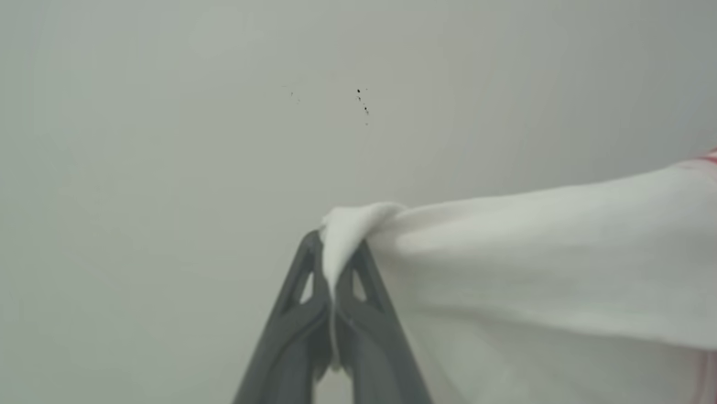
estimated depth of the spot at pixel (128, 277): 56.3cm
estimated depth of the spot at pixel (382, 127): 60.7cm
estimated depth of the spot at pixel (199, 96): 56.3cm
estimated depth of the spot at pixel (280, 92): 58.1cm
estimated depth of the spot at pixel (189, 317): 57.9cm
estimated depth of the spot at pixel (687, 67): 68.3cm
